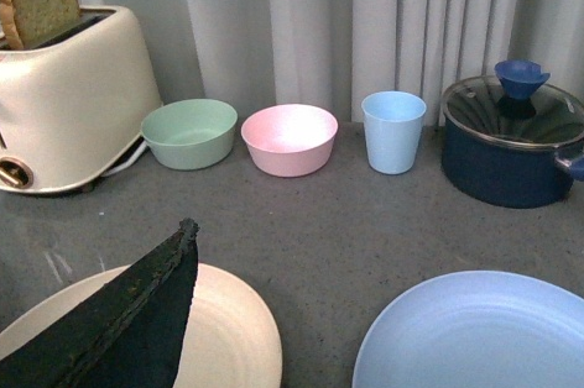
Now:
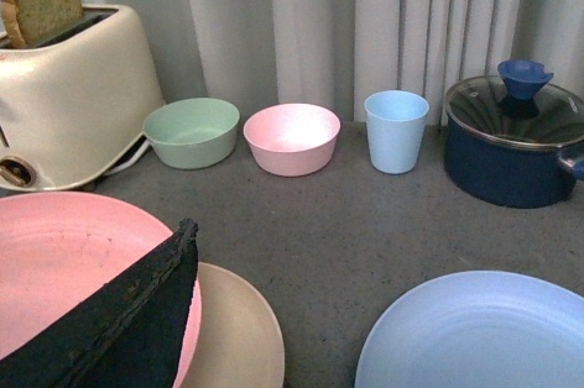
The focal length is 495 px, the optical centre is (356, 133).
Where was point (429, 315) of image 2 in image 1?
[427, 315]
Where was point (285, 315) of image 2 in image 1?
[283, 316]
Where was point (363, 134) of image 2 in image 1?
[360, 134]
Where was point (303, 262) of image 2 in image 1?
[301, 262]
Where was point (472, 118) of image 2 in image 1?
[469, 118]
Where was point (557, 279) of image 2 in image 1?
[554, 279]
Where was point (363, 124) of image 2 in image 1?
[360, 124]
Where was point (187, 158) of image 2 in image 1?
[185, 159]
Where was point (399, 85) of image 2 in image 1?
[396, 86]
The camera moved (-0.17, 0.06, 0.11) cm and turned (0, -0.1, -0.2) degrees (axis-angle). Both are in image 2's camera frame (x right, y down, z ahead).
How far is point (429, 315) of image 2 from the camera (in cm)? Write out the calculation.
Same point in image 1: (427, 315)
Lens distortion: small
Without the rotation = (427, 315) rotated by (0, 0.1, 0.2) degrees = (427, 315)
Shift in x = 427 − 429 = -2 px, too small to triangulate
Estimated depth ≈ 40.0 cm
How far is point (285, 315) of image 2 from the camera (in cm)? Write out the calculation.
Same point in image 1: (283, 316)
Lens distortion: small
Without the rotation = (283, 316) rotated by (0, 0.1, 0.2) degrees = (283, 316)
Shift in x = 283 − 285 = -2 px, too small to triangulate
Estimated depth ≈ 42.0 cm
